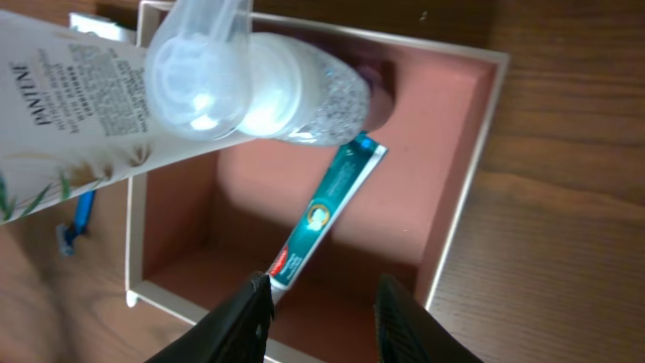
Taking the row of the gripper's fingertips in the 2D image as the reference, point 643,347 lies below it.
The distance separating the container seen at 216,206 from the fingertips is 22.6 cm.
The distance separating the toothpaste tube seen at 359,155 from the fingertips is 15.6 cm.
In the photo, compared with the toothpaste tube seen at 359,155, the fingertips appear lower.
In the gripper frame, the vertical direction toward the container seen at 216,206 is down.
